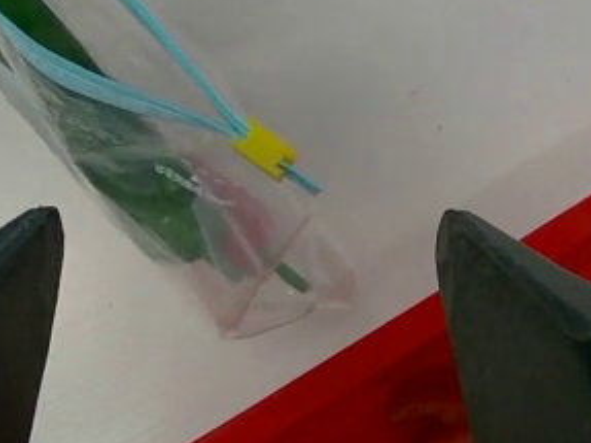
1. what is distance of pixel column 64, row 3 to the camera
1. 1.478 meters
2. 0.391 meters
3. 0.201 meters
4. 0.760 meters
3. 0.201 meters
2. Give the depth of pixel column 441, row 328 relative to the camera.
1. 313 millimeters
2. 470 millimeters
1. 313 millimeters
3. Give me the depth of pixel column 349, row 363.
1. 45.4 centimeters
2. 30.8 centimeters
2. 30.8 centimeters
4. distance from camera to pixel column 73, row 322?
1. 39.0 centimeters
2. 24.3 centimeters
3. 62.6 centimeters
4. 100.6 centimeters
1. 39.0 centimeters
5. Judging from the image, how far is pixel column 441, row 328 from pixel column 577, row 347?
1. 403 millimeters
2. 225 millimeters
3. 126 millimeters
2. 225 millimeters
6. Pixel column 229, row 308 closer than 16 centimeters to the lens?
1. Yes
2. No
2. No
